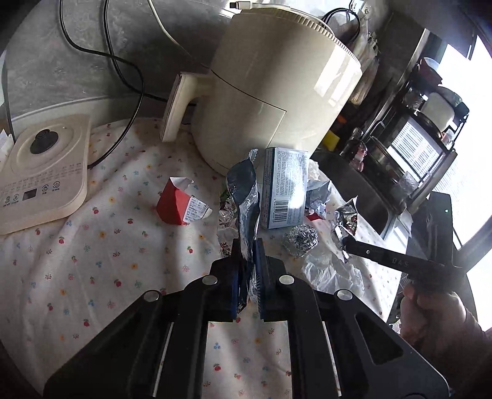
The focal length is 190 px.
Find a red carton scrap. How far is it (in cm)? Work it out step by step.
Position in the image: (178, 208)
Endpoints: (166, 183), (191, 222)
Size in the image = √((191 - 166)² + (222 - 183)²) = 46 px
Real size ≈ 5.0 cm
Distance from the camera = focal length · real size / size in the image = 190 · 5.0 / 46 = 20.7 cm
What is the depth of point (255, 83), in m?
0.190
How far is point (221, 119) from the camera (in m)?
0.238
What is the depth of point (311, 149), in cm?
29.2
